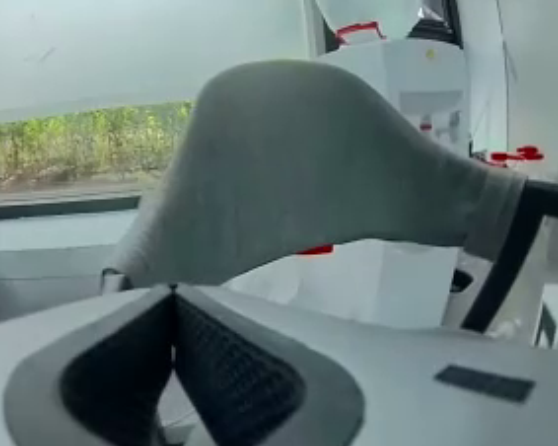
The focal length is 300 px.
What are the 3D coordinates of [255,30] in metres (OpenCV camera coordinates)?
(-0.049, -0.750, 1.029)

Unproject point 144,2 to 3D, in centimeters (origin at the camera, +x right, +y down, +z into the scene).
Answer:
(-44.3, -79.9, 80.2)

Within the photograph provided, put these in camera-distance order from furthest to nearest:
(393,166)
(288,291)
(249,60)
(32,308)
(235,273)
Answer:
(249,60), (32,308), (288,291), (393,166), (235,273)

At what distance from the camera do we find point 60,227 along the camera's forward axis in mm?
801

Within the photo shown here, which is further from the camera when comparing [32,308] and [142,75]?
[142,75]

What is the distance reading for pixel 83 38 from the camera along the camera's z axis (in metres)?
0.75

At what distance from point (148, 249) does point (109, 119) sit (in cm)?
95.6

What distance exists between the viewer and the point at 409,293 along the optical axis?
2.478 feet

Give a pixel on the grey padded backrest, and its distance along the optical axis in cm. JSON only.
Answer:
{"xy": [326, 174], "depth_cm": 42.7}

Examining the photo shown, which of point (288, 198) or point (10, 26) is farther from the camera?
point (10, 26)

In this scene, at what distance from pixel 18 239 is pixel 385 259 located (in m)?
0.99

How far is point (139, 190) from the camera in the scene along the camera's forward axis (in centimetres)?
106.2

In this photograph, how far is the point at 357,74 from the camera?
59.0 centimetres

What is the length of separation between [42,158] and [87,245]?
0.48m

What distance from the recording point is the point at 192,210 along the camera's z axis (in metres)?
0.30

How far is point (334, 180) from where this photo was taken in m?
0.43

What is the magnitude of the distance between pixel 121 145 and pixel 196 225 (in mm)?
887

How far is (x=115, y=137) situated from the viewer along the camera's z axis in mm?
961
